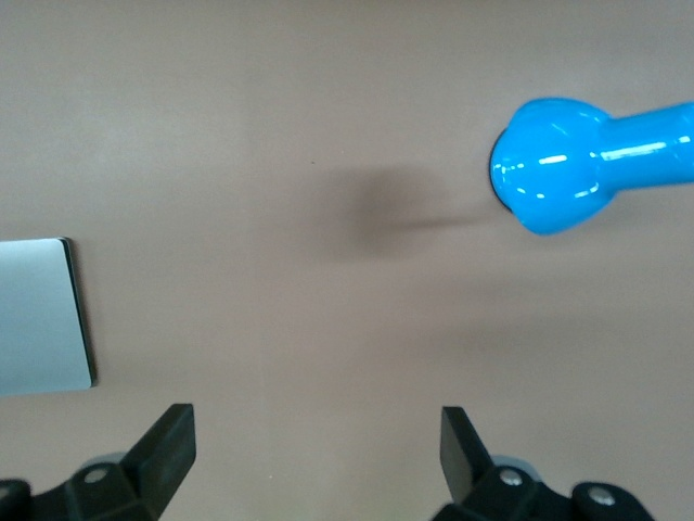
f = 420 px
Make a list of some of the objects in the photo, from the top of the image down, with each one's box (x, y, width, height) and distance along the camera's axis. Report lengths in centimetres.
blue glossy plastic object: [489, 99, 205, 135]; 32.3 cm
silver laptop: [0, 238, 93, 157]; 56.3 cm

